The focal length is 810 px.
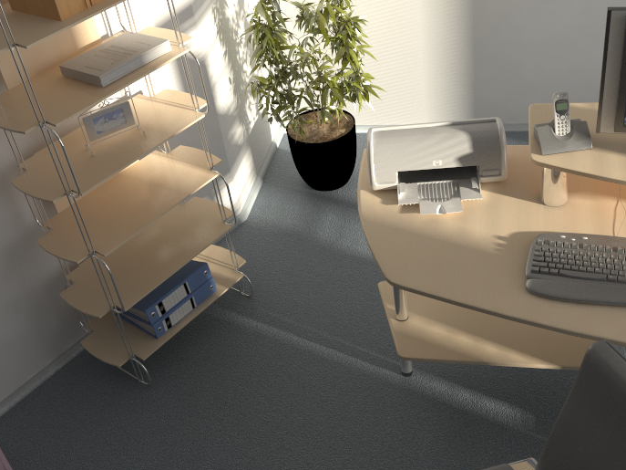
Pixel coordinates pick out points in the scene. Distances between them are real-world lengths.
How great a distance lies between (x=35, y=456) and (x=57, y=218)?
84 centimetres

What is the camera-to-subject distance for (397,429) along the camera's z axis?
2751 millimetres

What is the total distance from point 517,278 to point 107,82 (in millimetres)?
1390

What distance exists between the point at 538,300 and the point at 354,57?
5.83ft

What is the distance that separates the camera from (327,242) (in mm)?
3616

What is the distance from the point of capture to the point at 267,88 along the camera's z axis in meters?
3.69

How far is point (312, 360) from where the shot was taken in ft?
10.0

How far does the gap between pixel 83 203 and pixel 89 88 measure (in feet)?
1.79

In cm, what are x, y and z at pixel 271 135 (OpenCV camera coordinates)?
(-22, -53, 430)

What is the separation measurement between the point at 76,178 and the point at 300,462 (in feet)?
3.89

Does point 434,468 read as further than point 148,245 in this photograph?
No

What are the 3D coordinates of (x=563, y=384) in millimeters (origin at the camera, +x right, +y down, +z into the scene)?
(875, 522, 2805)

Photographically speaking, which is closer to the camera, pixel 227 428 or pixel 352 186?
pixel 227 428

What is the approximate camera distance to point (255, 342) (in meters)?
3.18

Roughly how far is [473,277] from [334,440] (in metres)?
0.87

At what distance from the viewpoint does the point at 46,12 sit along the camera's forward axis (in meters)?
2.38

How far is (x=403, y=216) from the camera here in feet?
8.12

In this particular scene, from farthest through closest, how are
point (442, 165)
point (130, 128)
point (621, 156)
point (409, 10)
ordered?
point (409, 10), point (130, 128), point (442, 165), point (621, 156)

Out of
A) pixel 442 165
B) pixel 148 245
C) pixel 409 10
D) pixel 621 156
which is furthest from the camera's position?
pixel 409 10

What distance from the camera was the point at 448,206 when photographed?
2458 millimetres

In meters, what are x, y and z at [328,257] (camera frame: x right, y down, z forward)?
(0.07, 0.10, 3.53)

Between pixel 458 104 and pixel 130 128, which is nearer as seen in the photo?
pixel 130 128

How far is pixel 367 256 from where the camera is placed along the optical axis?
11.5ft
